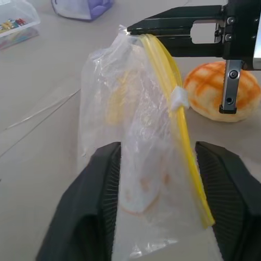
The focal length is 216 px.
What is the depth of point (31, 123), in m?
0.26
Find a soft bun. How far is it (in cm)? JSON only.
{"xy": [204, 89], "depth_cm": 24.6}
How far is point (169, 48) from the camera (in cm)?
15.4
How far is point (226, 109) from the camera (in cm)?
16.0
